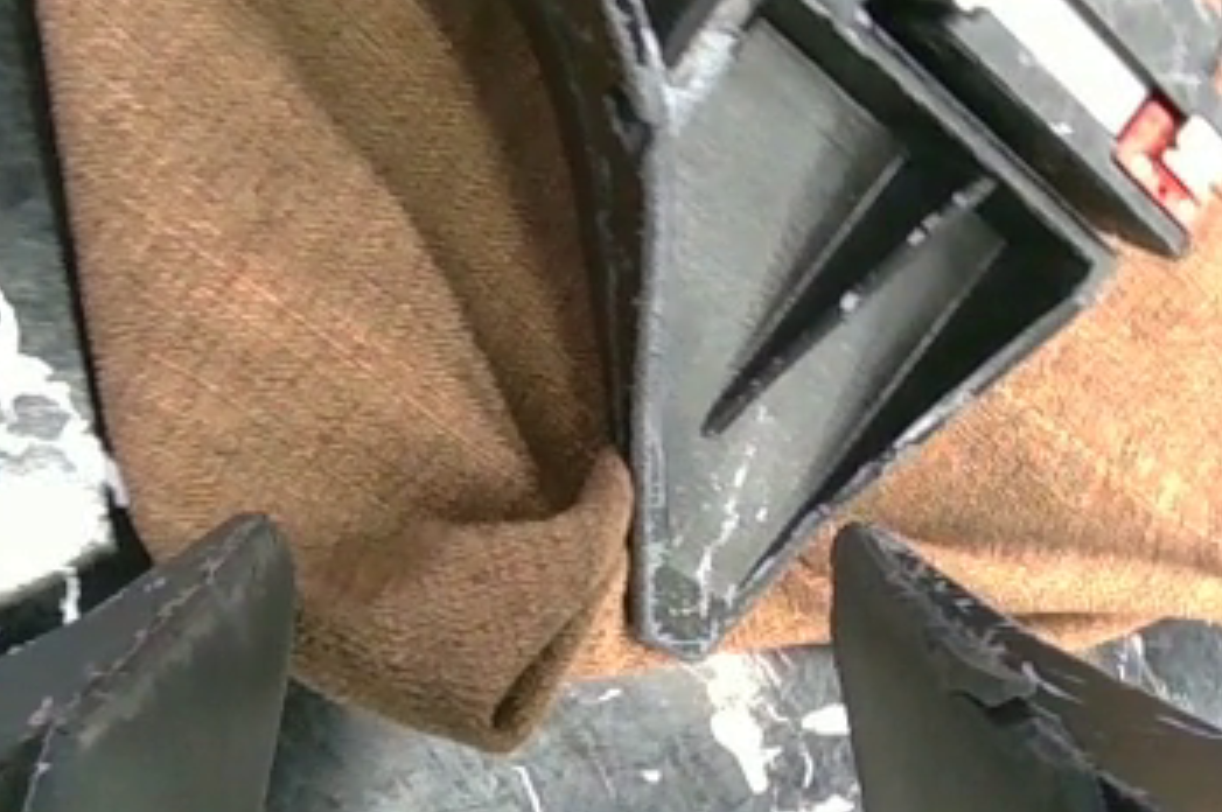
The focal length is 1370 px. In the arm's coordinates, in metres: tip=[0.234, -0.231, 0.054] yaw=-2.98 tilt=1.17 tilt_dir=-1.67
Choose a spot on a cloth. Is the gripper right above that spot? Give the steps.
Cloth: at (316, 183)
Spot straight below the gripper: (456, 582)
Gap right in the picture ≈ -0.019 m
Gap up in the picture ≈ 0.053 m
Picture right, in the arm's axes = (cos(yaw), sin(yaw)) = (cos(-2.98), sin(-2.98)) = (-0.987, -0.161)
Picture up, in the arm's axes = (-sin(yaw), cos(yaw)) = (0.161, -0.987)
Move = gap right · picture right + gap up · picture up = -0.019 · (-0.987, -0.161) + 0.053 · (0.161, -0.987) = (0.027, -0.049) m
New position = tip + move = (0.234, -0.231) + (0.027, -0.049) = (0.261, -0.280) m
Length of the move = √(0.027² + (-0.049)²) = 0.056 m
Lined up (within 0.02 m)? 0.056 ≥ 0.02, so no
